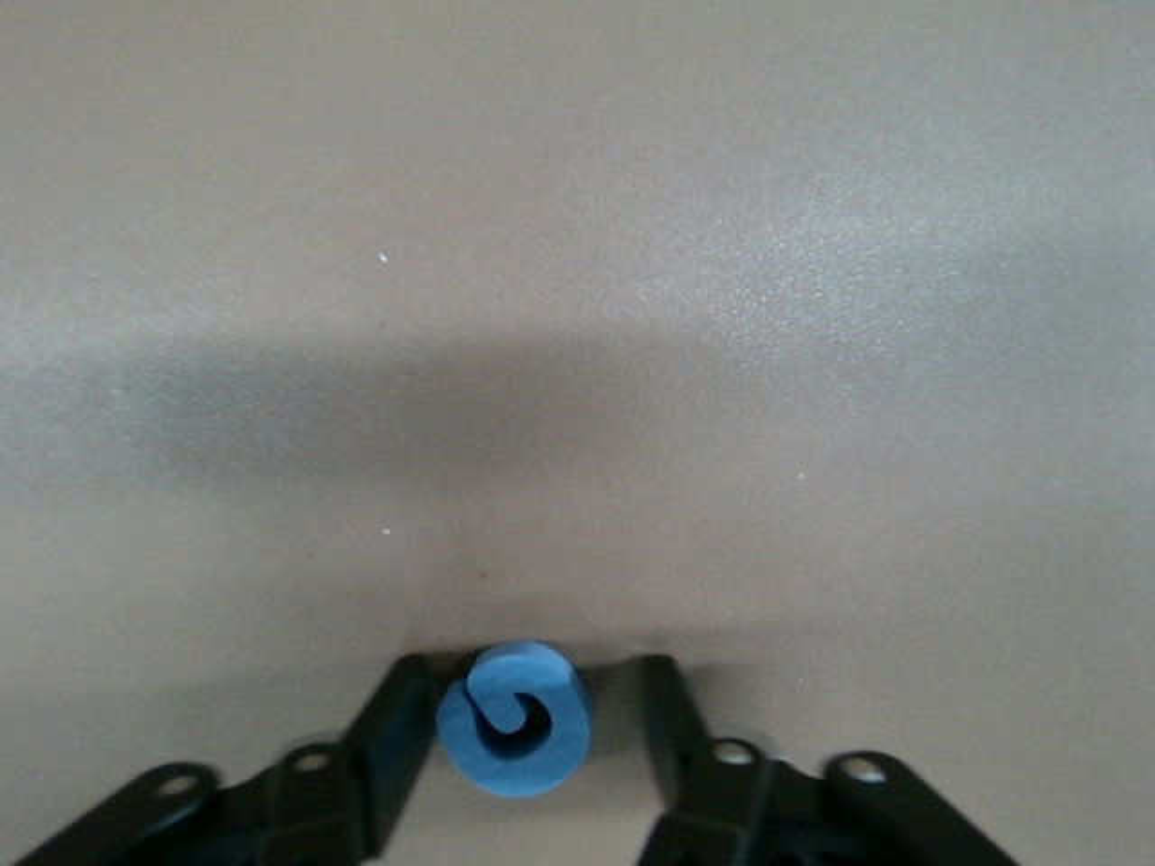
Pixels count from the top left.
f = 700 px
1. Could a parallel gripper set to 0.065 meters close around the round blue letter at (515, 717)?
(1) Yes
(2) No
1
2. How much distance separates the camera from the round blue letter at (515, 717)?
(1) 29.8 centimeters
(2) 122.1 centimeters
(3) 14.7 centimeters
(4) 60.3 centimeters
3
